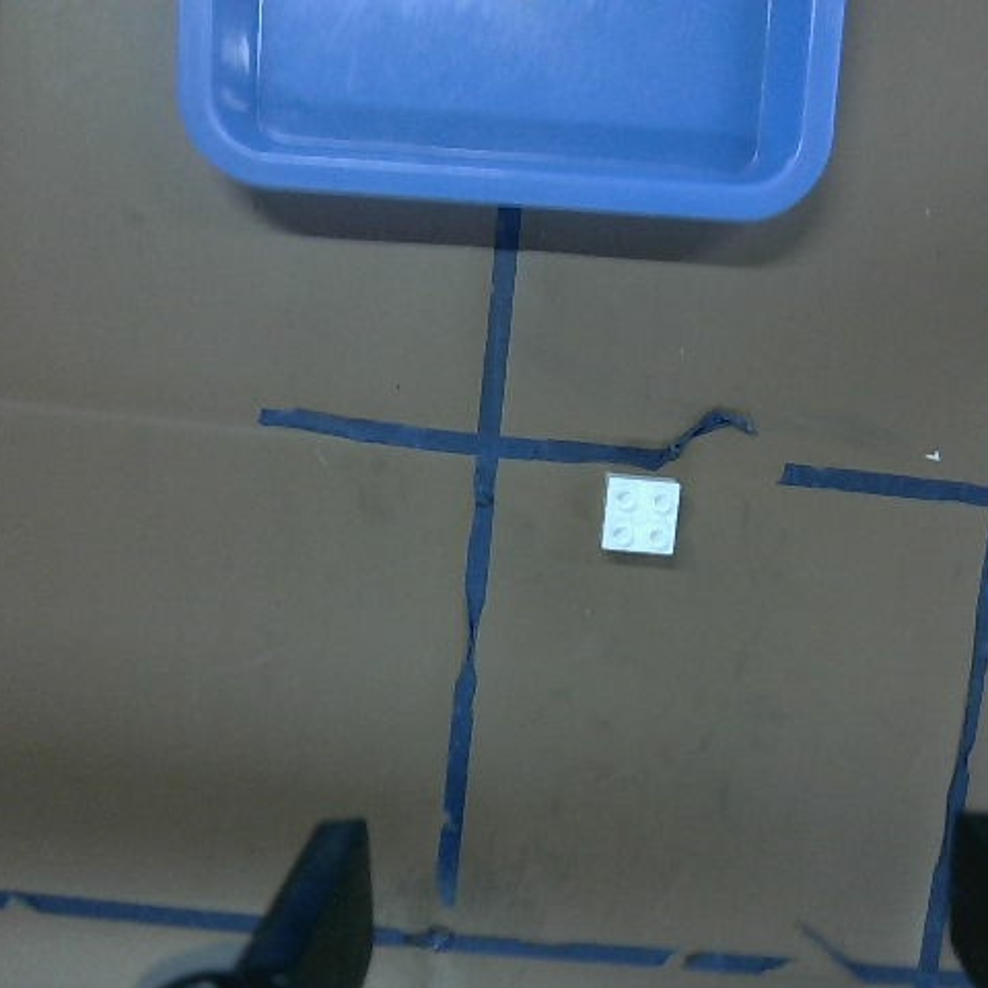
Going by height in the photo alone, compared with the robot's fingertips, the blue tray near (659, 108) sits higher.
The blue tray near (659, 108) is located 34 cm from the end effector's fingertips.
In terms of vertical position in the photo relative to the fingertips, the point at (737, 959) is further down.
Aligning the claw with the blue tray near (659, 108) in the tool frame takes 2 cm right and 20 cm up.
